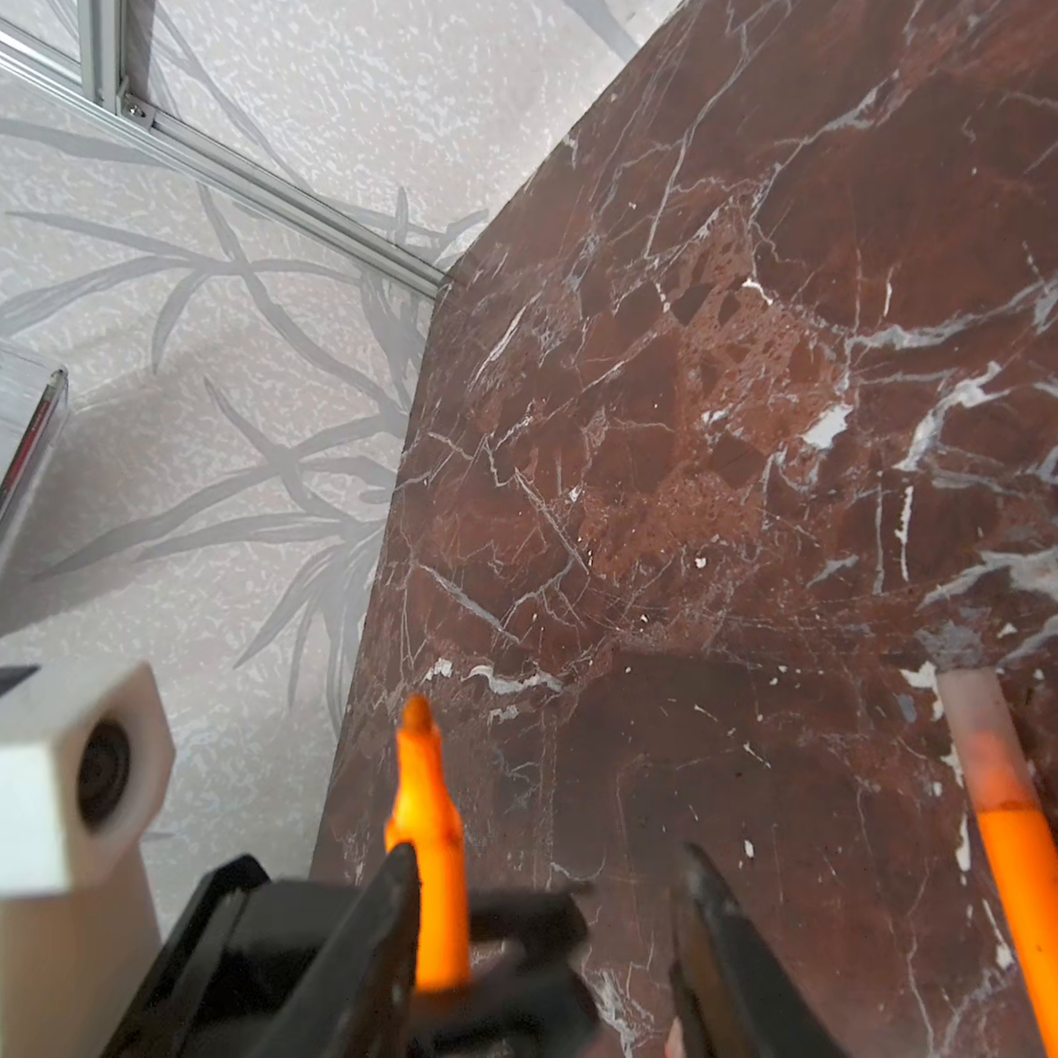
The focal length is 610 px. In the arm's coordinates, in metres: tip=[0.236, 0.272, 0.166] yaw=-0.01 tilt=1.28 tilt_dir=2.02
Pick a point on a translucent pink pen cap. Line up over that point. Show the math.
Translucent pink pen cap: pixel (992, 760)
Spot straight below the gripper: (989, 895)
Offset right in the image ≈ 0.018 m
Offset up in the image ≈ 0.029 m
Image right, in the arm's axes = (cos(yaw), sin(yaw)) = (cos(-0.01), sin(-0.01)) = (1.000, -0.010)
Image up, in the arm's axes = (-sin(yaw), cos(yaw)) = (0.010, 1.000)
Move = offset right × image right + offset up × image up = 0.018 × (1.000, -0.010) + 0.029 × (0.010, 1.000) = (0.018, 0.029) m
Goal = tip + move = (0.236, 0.272) + (0.018, 0.029) = (0.254, 0.301) m
Distance to move = √(0.018² + 0.029²) = 0.034 m
Lined up to begin with (within 0.02 m)? 0.034 ≥ 0.02, so no
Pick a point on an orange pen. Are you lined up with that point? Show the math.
Orange pen: pixel (1053, 947)
Spot straight below the gripper: (989, 895)
Offset right in the image ≈ 0.015 m
Offset up in the image ≈ -0.011 m
Image right, in the arm's axes = (cos(yaw), sin(yaw)) = (cos(-0.01), sin(-0.01)) = (1.000, -0.010)
Image up, in the arm's axes = (-sin(yaw), cos(yaw)) = (0.010, 1.000)
Move = offset right × image right + offset up × image up = 0.015 × (1.000, -0.010) + (-0.011) × (0.010, 1.000) = (0.015, -0.011) m
Goal = tip + move = (0.236, 0.272) + (0.015, -0.011) = (0.251, 0.261) m
Distance to move = √(0.015² + (-0.011)²) = 0.019 m
Lined up (within 0.02 m)? 0.019 < 0.02, so yes
